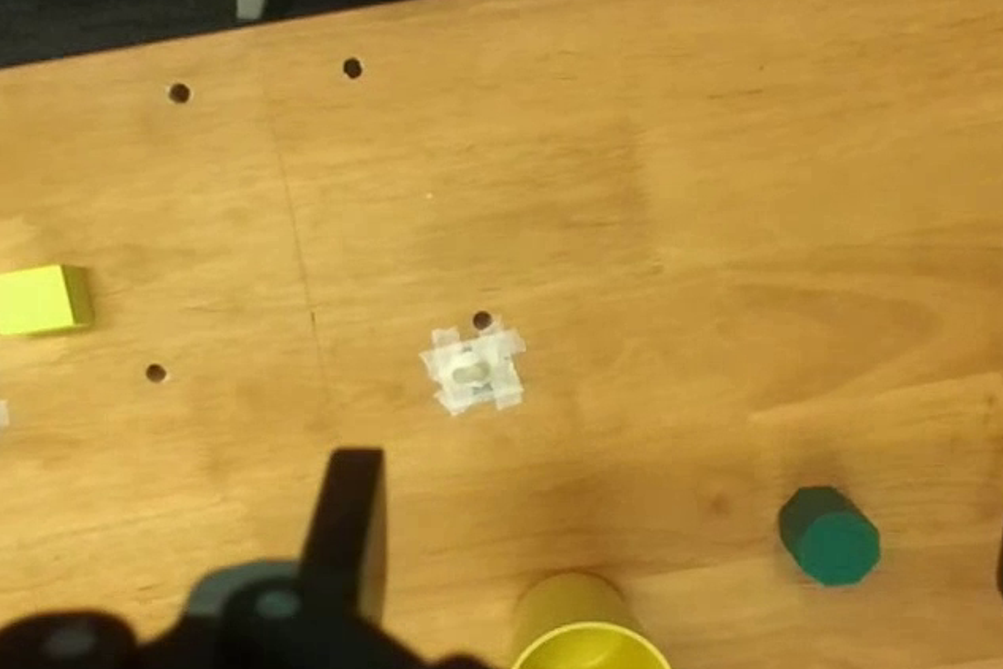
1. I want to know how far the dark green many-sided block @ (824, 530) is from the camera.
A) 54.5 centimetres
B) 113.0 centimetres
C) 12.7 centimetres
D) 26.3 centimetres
A
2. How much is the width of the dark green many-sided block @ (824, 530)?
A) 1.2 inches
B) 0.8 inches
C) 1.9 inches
C
